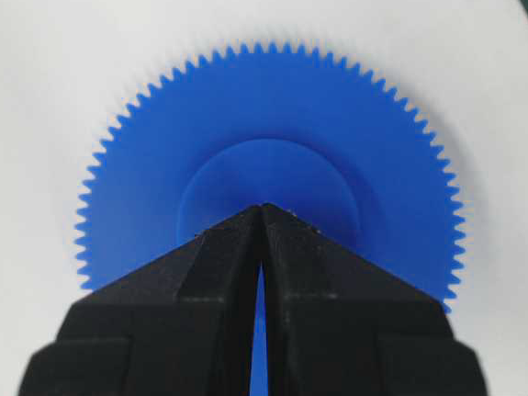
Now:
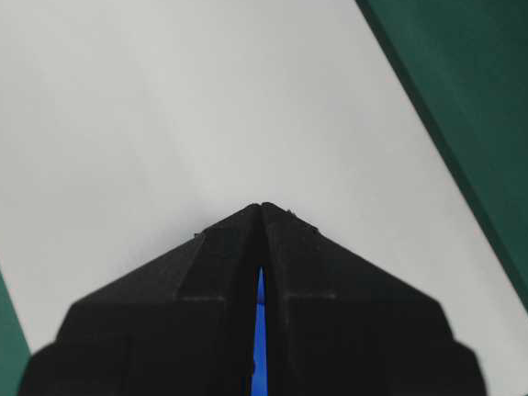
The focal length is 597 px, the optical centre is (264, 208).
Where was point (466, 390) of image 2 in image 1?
on the gripper
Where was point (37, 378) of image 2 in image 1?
on the gripper
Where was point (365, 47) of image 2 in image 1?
out of view
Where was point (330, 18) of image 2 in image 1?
out of view
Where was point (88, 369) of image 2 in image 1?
on the gripper
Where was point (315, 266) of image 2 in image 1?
on the gripper
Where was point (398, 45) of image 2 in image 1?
out of view
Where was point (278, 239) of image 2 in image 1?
on the gripper
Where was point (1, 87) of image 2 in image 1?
out of view
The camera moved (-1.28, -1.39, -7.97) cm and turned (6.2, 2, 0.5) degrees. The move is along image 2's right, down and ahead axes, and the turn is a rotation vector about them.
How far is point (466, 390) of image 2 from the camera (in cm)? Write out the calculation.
Same point in image 1: it moves with the camera, so can't triangulate
Depth ≈ 6.6 cm
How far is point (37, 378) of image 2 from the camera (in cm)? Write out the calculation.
Same point in image 1: it moves with the camera, so can't triangulate
Depth ≈ 6.7 cm
